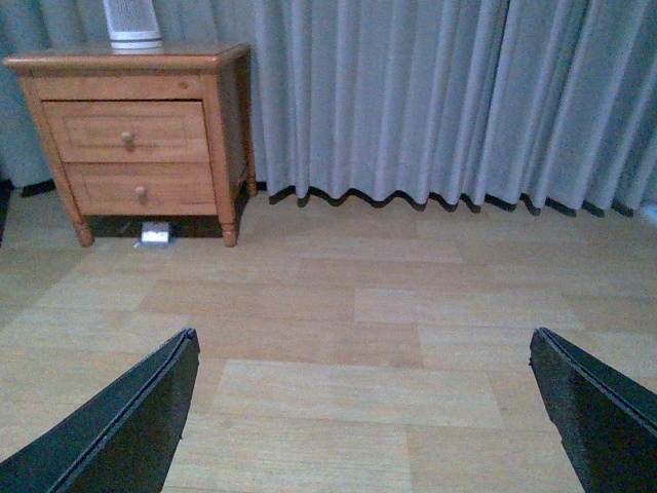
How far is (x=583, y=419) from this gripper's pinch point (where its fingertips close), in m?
0.05

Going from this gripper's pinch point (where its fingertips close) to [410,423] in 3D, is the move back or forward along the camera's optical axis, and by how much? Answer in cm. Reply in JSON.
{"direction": "forward", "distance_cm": 60.1}

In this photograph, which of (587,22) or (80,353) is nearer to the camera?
(80,353)

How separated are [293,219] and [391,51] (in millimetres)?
574

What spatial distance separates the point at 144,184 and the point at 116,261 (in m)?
0.25

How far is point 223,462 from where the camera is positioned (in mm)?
639

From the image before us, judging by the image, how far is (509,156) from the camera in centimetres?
127.0

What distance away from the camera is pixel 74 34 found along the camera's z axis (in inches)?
44.55

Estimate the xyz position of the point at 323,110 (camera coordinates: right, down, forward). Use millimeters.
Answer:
(-15, -420, 1216)

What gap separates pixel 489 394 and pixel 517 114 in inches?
33.03

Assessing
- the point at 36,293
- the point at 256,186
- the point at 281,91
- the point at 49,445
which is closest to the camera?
the point at 49,445

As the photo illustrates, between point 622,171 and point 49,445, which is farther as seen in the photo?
point 622,171

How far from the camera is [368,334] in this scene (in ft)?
2.94

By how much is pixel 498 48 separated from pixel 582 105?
11.36 inches

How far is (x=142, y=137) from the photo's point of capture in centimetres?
96.4

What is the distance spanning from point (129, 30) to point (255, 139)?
44.6cm

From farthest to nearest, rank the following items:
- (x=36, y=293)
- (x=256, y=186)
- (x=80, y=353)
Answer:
(x=256, y=186) → (x=36, y=293) → (x=80, y=353)

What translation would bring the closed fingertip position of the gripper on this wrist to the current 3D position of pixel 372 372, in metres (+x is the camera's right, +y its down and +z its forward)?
(0.077, 0.215, 0.701)

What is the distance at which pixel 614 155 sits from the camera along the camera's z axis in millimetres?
1204

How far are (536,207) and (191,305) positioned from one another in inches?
45.65

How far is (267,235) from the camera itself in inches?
49.21

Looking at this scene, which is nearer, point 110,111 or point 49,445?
point 49,445

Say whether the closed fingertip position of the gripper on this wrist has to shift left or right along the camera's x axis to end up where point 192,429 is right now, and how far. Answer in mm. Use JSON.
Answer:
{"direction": "left", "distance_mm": 239}

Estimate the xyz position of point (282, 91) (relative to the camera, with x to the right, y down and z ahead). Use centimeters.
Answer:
(-13.5, -47.0, 120.1)

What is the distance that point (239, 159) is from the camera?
1.19 meters

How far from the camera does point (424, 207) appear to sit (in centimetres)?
141.2

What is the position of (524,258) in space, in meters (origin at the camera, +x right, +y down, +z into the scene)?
(0.553, 0.019, 1.152)
